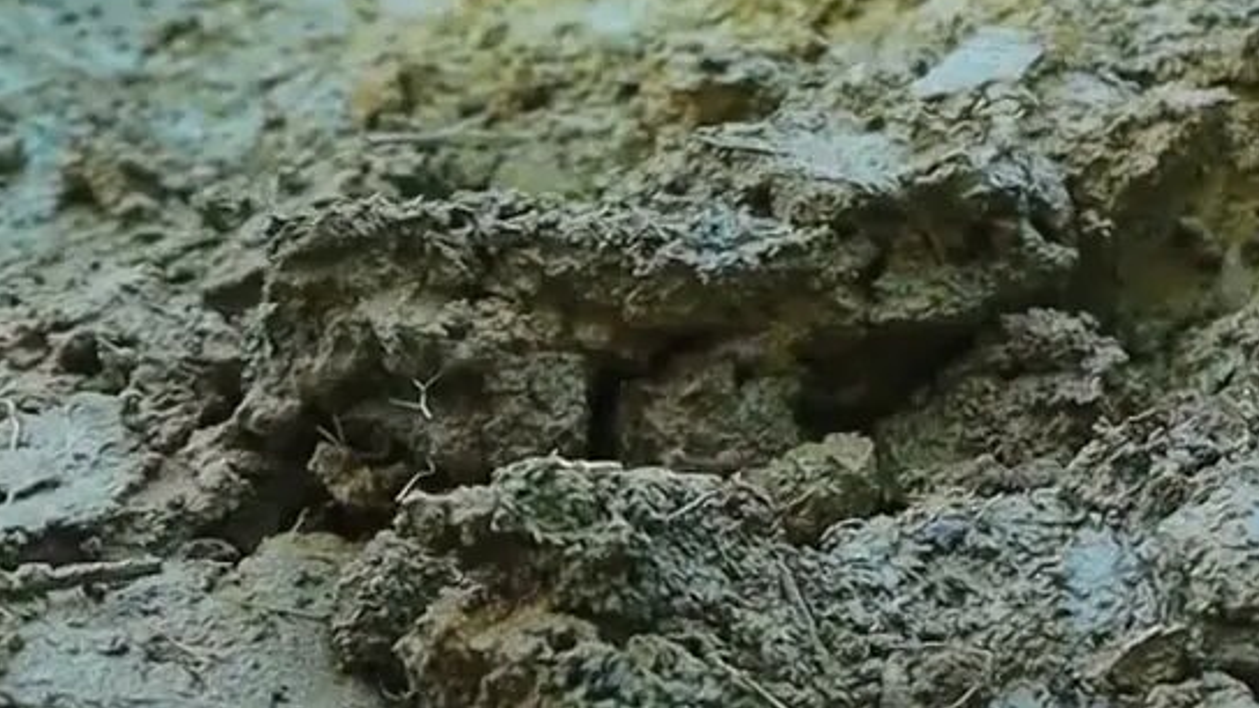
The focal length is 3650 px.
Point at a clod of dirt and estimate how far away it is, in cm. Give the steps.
Pixel: (644, 306)
Opposite edges: (253, 371), (1070, 246)
Size in pixels = √((1070 - 253)² + (371 - 246)²) = 827 px
Actual size ≈ 12.8 cm
Depth = focal length · actual size / size in pixels = 3650 · 12.8 / 827 = 56.5 cm
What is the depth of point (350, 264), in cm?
56.4
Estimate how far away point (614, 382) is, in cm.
56.7
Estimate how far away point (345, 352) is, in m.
0.55
